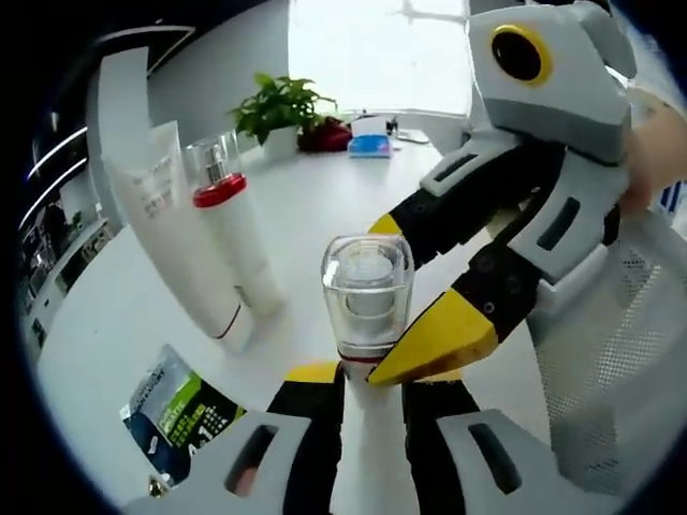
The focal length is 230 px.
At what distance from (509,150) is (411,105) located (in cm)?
216.5

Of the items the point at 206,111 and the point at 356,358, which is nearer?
the point at 356,358

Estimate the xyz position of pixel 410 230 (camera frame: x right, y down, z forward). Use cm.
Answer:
(2.0, -1.5, 9.7)

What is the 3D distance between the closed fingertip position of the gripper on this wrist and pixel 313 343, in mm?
70

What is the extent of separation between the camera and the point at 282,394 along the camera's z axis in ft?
0.243

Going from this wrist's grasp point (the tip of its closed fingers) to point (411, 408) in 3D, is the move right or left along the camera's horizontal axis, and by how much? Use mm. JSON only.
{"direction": "right", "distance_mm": 19}

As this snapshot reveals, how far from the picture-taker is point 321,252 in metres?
0.279

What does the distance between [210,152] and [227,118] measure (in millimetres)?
2641

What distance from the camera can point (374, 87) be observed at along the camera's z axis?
1607 mm

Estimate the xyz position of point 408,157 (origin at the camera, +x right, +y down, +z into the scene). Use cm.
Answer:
(14.0, -34.9, 67.3)

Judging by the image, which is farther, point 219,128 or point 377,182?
point 219,128

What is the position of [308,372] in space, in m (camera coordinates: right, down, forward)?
(-0.025, 0.047, 0.089)

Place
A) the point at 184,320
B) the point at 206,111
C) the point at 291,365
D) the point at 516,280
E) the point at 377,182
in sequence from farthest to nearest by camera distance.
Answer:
the point at 206,111 > the point at 377,182 > the point at 184,320 > the point at 291,365 > the point at 516,280

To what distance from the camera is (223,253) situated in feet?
0.485

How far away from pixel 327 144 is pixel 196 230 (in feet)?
2.553

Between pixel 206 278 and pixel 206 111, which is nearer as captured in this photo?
pixel 206 278

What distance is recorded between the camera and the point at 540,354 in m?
0.158

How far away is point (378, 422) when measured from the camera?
127 millimetres

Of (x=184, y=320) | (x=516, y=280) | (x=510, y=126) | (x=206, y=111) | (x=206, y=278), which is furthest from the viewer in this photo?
(x=206, y=111)

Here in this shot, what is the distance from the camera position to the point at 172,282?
10.3cm

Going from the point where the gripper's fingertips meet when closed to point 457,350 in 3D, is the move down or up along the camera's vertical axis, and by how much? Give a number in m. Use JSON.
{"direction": "up", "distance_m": 0.025}

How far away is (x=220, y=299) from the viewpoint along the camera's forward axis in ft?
0.470

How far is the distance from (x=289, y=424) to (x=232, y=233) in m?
0.135

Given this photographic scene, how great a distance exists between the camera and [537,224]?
0.060 meters

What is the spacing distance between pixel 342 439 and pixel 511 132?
207 millimetres

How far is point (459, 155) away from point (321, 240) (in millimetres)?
227

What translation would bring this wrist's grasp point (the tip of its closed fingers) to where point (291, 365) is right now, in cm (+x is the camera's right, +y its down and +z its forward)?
(-5.7, 3.0, 3.9)
